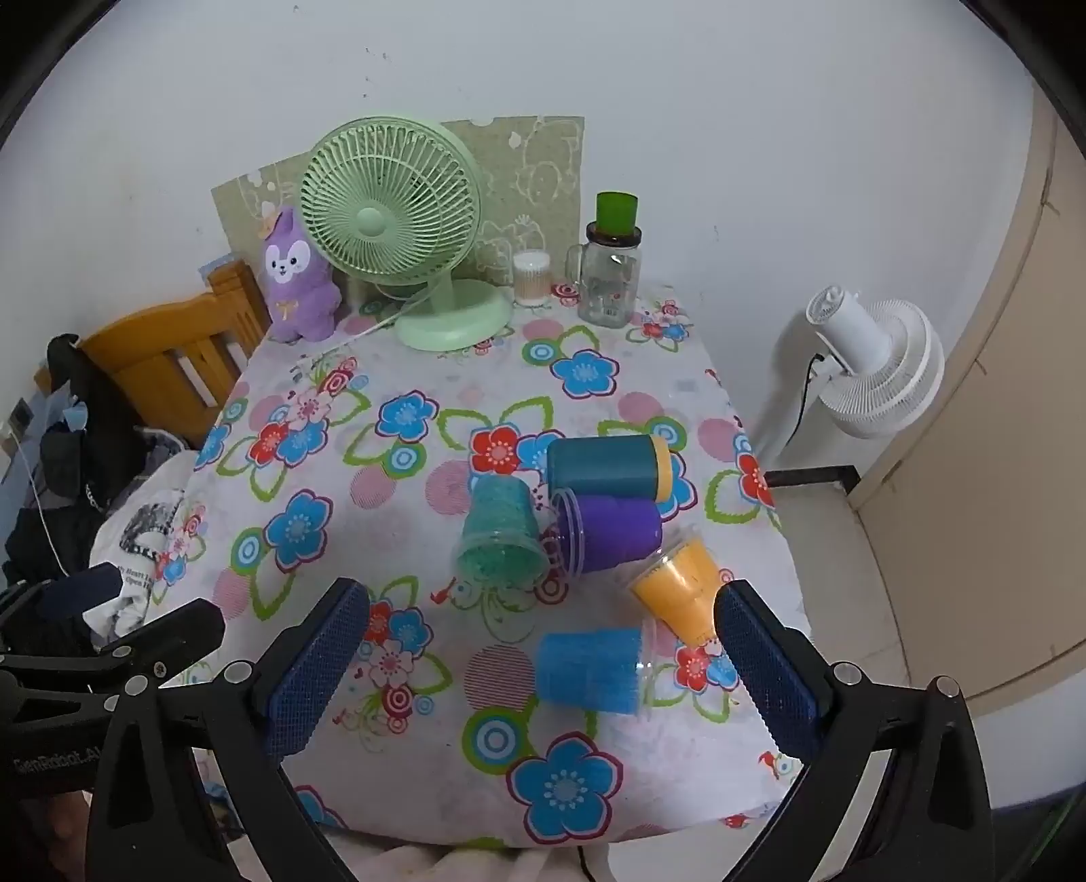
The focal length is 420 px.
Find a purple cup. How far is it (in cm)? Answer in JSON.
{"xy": [601, 531], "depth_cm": 30.5}
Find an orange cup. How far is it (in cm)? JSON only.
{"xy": [677, 586], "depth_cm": 28.6}
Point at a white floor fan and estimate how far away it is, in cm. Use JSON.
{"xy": [880, 378], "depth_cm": 52.3}
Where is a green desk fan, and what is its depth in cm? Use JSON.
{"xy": [390, 188], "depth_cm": 31.8}
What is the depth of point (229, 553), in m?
0.358
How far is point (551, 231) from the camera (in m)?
0.577
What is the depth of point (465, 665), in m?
0.305
